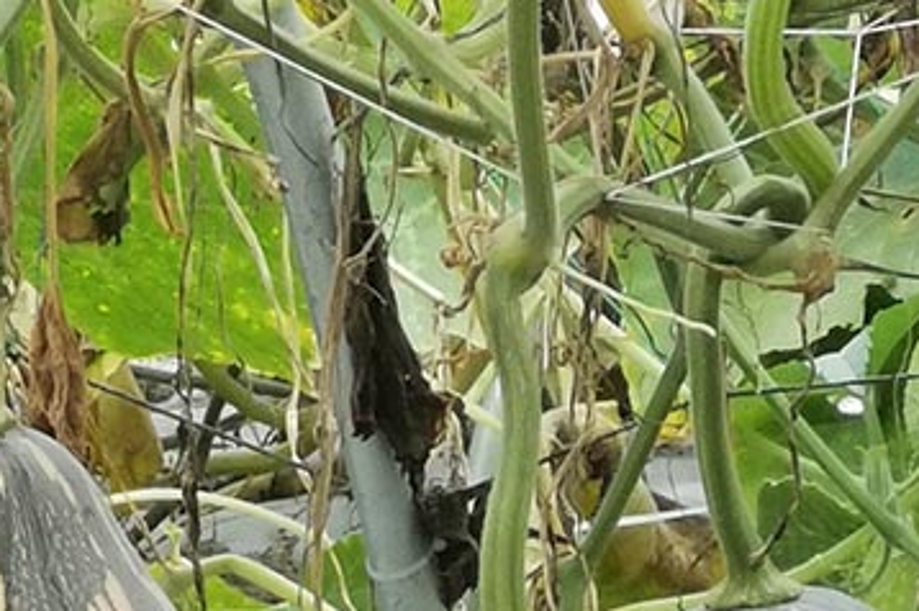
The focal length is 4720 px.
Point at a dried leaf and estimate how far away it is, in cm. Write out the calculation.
Pixel: (383, 347)
Endpoints: (347, 170), (417, 489)
Span in pixels = sqrt((417 - 347)^2 + (489 - 170)^2) = 327 px
Physical span ≈ 11.1 cm
Depth = focal length * physical span / span in pixels = 4720 * 11.1 / 327 = 160.2 cm
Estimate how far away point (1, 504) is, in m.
1.371
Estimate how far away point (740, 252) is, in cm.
147.2
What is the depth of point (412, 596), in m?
1.830
